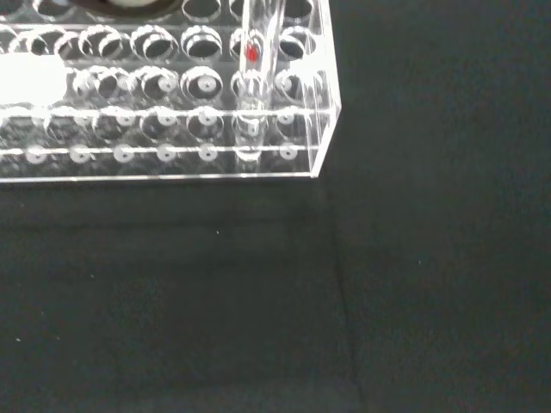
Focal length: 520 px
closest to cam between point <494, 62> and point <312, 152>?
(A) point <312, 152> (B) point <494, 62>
A
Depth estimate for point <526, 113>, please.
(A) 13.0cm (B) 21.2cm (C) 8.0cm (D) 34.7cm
D
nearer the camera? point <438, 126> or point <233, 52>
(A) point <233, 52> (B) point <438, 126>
A
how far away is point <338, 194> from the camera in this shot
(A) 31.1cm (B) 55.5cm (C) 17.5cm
A
